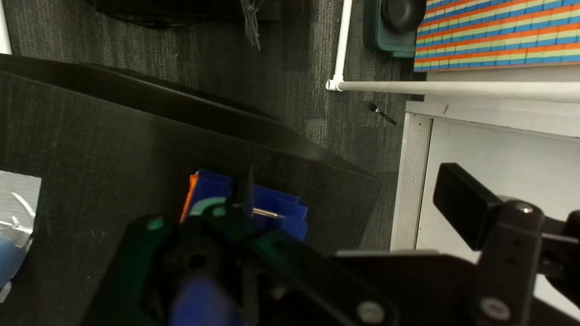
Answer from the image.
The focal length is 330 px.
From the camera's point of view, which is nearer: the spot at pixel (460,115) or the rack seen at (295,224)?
The rack seen at (295,224) is in front.
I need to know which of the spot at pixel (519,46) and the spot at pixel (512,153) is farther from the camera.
It would be the spot at pixel (512,153).
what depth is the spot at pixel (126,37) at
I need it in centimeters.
It's 112.9 centimetres away.
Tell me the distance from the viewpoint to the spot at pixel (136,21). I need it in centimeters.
Maybe 110.5 centimetres.
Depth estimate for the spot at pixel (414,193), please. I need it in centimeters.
That's 159.1 centimetres.
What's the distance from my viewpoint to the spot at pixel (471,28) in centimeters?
106.7 centimetres or so.
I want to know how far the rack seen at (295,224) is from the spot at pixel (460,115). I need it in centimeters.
About 115.6 centimetres apart.
